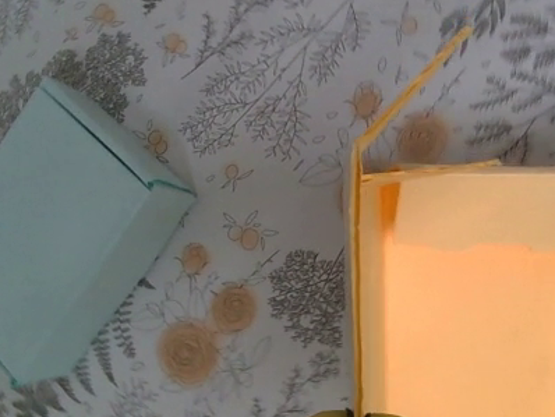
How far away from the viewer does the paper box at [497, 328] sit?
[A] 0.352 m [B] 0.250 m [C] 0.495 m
[B]
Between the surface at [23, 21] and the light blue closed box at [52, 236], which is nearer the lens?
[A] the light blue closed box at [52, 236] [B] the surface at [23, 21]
[A]
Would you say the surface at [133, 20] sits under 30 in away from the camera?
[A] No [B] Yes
[B]
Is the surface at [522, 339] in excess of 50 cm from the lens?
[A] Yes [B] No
[B]
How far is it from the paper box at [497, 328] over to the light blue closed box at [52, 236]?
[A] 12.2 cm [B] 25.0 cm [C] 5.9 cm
[B]
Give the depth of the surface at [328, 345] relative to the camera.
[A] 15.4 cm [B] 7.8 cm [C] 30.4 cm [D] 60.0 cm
[C]
